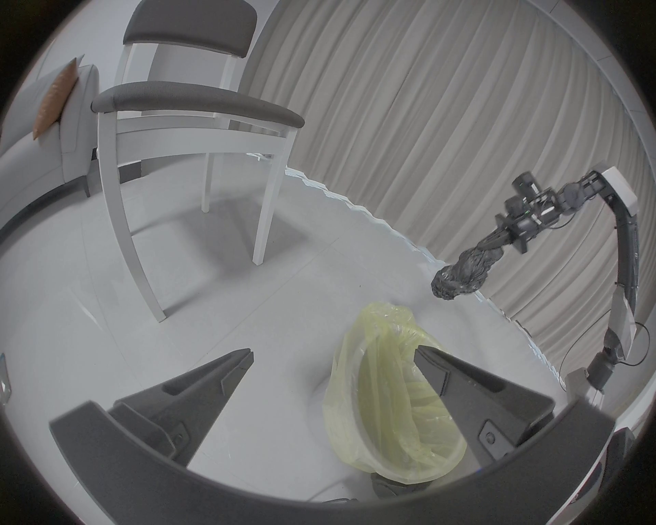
depth from camera for the point at x=437, y=249 -> around 1232 millimetres
Distance, the point at x=336, y=124 to the point at x=293, y=358? -> around 1506 millimetres
The point at x=361, y=144 from the point at x=303, y=203, distance? -> around 659 millimetres
Let me know the depth of the point at x=361, y=144. -> around 1149 millimetres
How long would a straight line from the point at x=437, y=249 to the point at x=432, y=260 be? -> around 97 millimetres
Along the optical axis, what's the offset from the point at x=293, y=358 to the point at x=382, y=285? -> around 365 millimetres
